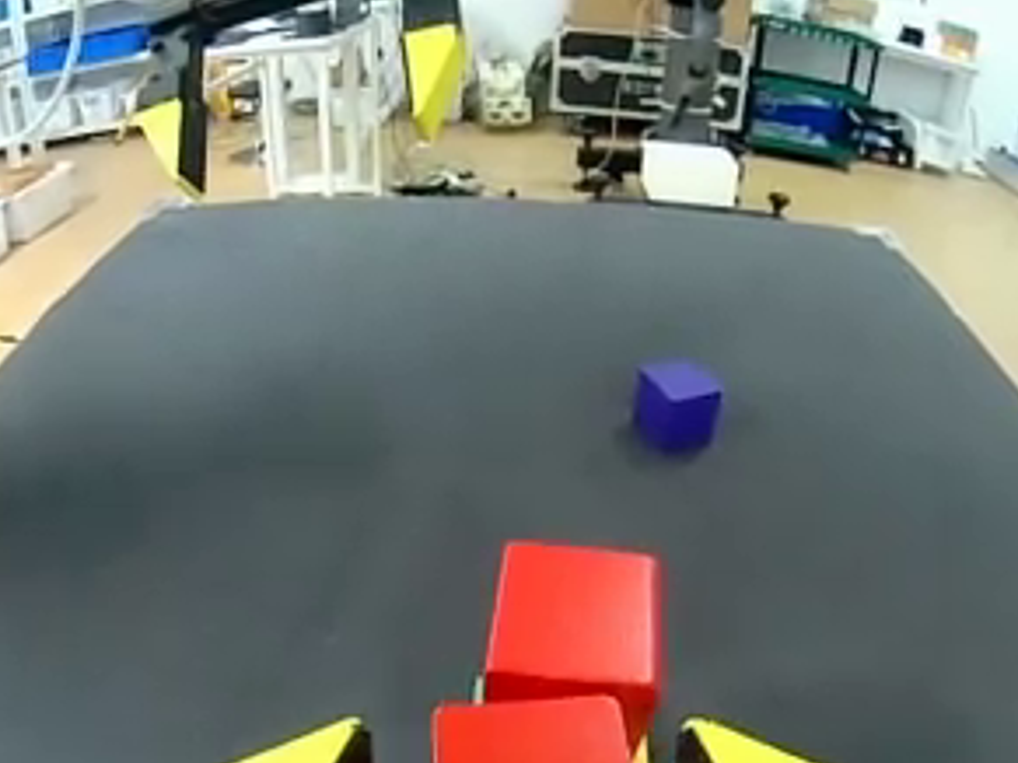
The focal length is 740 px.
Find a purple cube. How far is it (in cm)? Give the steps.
Pixel: (676, 400)
Opposite edges: (678, 362), (678, 456)
Apparent size = 456 − 362 = 94 px
Real size ≈ 4.6 cm
Depth = focal length × real size / apparent size = 740 × 4.6 / 94 = 36.2 cm
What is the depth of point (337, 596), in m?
0.274
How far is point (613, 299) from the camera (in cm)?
47.1
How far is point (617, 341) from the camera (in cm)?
43.0
